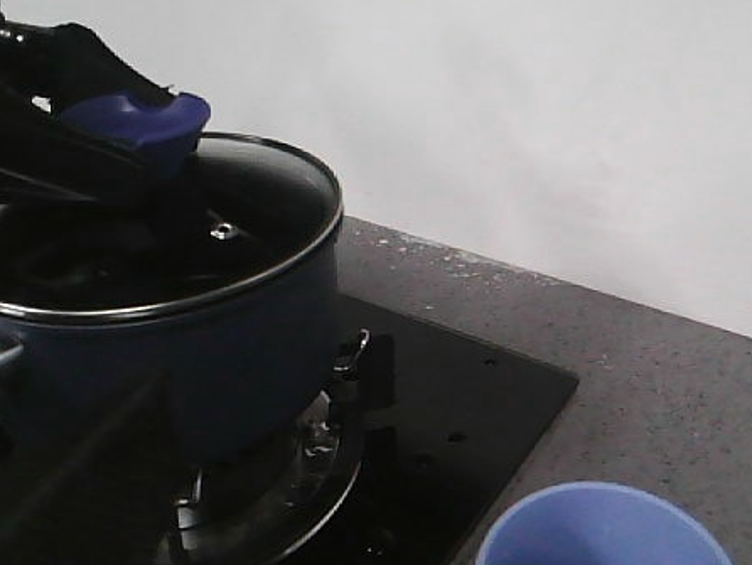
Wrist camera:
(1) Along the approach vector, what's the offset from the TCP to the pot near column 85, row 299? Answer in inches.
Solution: 7.2
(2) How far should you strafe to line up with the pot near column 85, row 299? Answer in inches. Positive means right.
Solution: -5.9
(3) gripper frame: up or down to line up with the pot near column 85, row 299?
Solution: down
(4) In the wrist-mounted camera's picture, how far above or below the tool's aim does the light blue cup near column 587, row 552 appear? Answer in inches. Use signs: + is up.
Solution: -6.0
